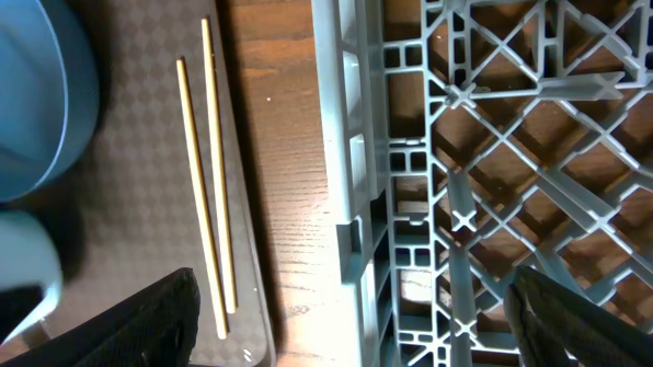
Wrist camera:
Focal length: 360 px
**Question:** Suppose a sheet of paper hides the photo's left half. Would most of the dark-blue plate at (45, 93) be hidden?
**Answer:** yes

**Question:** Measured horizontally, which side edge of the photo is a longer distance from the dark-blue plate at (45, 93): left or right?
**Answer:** right

